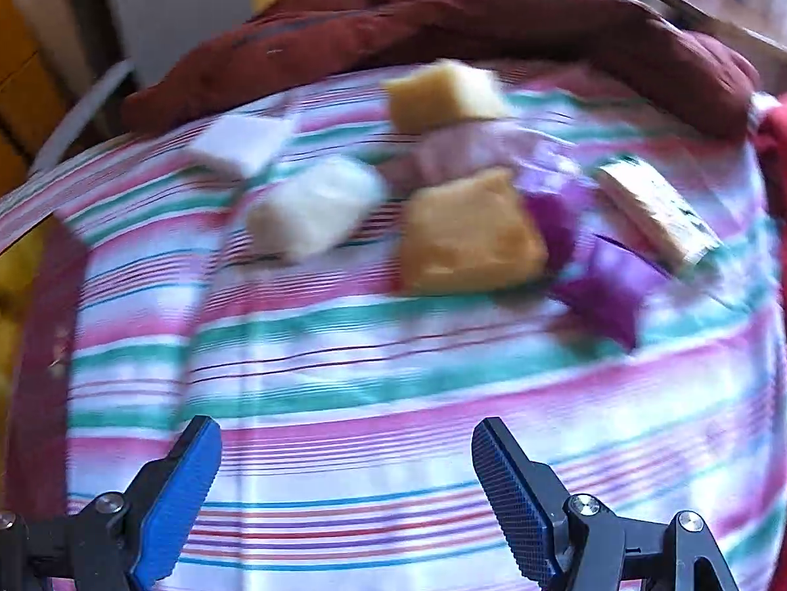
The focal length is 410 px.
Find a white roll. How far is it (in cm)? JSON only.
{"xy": [310, 215], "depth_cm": 21.7}
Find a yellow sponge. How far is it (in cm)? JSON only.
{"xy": [468, 239], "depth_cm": 19.6}
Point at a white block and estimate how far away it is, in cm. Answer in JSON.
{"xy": [242, 143], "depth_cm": 30.0}
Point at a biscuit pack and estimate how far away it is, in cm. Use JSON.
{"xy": [656, 215], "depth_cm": 19.8}
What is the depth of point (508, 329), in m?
0.200
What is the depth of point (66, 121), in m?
0.659
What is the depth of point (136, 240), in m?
0.305
